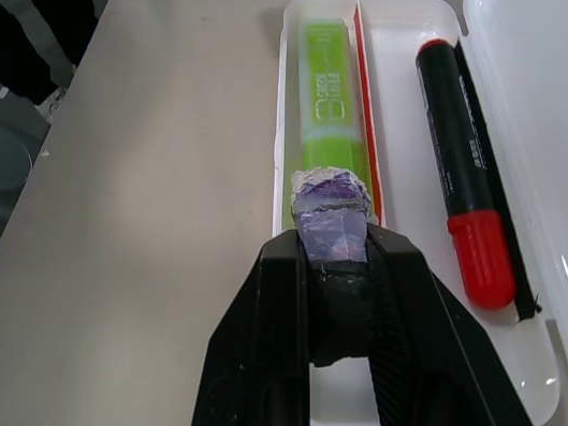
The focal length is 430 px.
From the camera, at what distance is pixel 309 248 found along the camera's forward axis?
8.5cm

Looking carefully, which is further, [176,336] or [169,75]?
[169,75]

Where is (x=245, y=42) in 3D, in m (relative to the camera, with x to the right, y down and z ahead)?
(-0.021, -0.093, 0.227)

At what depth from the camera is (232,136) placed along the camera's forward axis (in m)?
0.201

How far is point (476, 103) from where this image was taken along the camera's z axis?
0.579 ft

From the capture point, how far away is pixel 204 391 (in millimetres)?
62

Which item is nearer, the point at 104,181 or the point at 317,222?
the point at 317,222

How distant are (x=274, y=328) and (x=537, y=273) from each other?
0.123m

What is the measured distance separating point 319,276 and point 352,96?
11.8 cm

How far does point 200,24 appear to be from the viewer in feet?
0.772

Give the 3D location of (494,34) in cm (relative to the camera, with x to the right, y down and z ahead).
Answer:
(9.2, -7.8, 17.8)

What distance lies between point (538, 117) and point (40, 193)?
0.690 ft

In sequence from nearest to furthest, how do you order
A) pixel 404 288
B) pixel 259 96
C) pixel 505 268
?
pixel 404 288 → pixel 505 268 → pixel 259 96

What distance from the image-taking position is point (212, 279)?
169 millimetres

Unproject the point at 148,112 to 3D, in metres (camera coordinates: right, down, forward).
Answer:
(-0.066, -0.050, 0.208)

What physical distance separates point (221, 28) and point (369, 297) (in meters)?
0.201

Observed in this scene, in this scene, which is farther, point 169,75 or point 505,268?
point 169,75

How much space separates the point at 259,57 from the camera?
0.222 meters

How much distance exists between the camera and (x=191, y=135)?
7.91 inches

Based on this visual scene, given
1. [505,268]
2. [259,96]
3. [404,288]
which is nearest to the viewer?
[404,288]

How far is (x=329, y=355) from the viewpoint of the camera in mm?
80

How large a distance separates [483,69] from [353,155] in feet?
0.248

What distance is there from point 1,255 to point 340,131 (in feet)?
0.496
